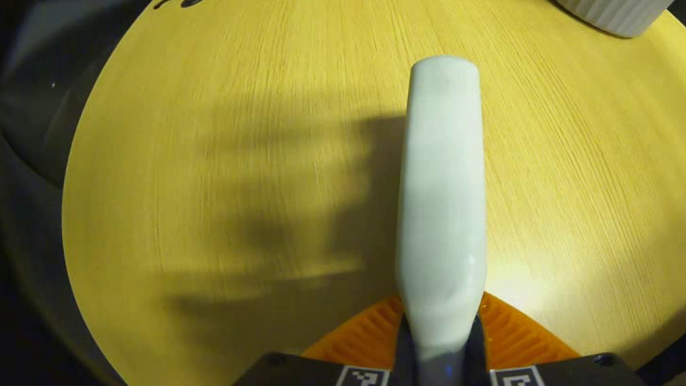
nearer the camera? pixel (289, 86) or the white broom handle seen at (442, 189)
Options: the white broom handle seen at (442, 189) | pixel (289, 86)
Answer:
the white broom handle seen at (442, 189)
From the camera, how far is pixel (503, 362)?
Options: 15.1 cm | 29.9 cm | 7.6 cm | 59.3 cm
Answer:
7.6 cm
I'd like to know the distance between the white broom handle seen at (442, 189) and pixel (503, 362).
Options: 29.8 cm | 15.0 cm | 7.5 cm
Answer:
7.5 cm
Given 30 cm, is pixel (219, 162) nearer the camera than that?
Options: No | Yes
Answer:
Yes
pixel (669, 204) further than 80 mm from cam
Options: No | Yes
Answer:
Yes
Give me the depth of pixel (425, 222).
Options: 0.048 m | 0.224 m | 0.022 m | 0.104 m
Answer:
0.104 m
